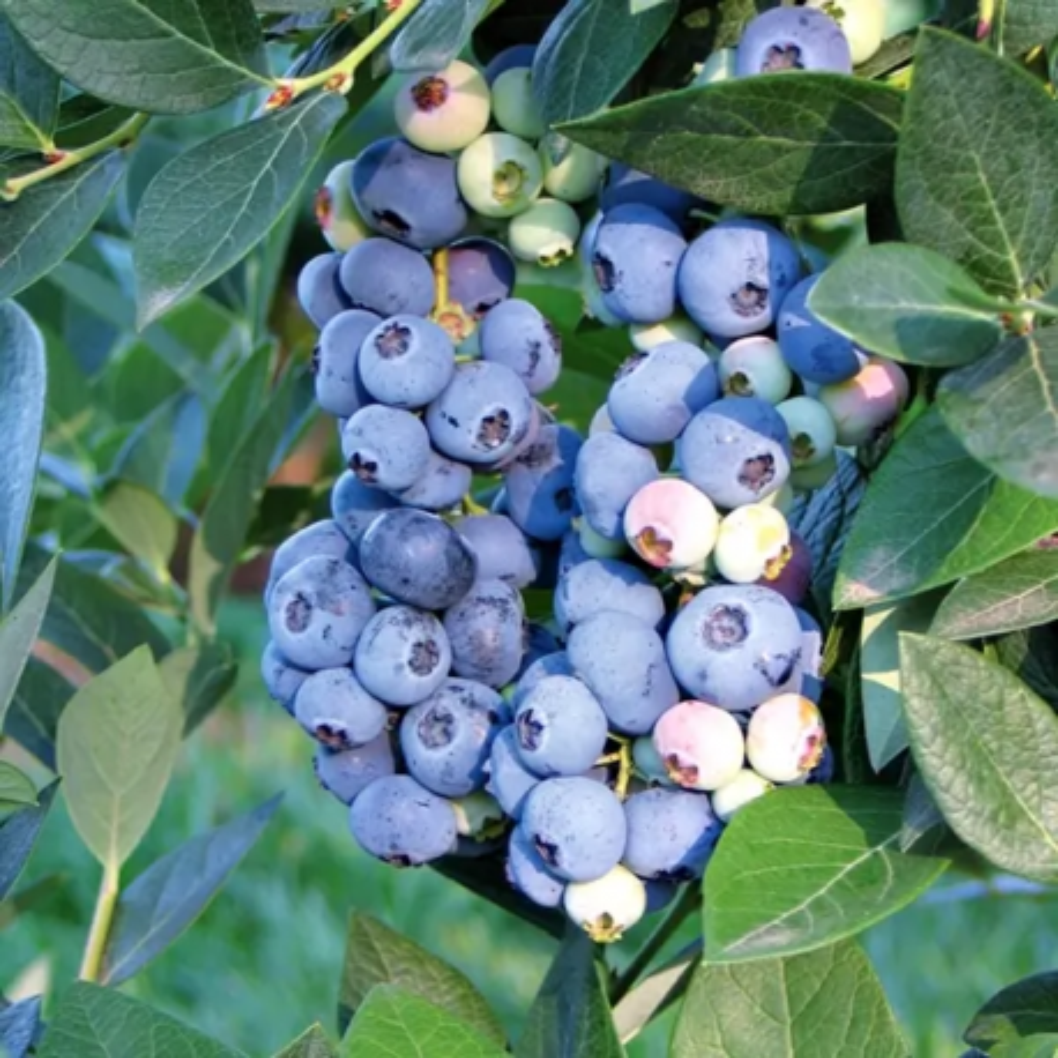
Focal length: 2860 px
Prompt: Roughly how far is the blueberry near <735, 645> from the green leaf near <761, 142> in the actual scene?
Response: About 0.066 m.

Prompt: Camera-to-point at <384, 724> range?
Response: About 0.416 m.

Prompt: distance the point at <10, 72> and the point at <599, 532>
Response: About 0.111 m.

Prompt: Please report the distance between the lens and the blueberry near <735, 645>.
Response: About 0.380 m.

Prompt: Estimate the distance between the camera and the point at <599, 532>.
Response: About 0.399 m.

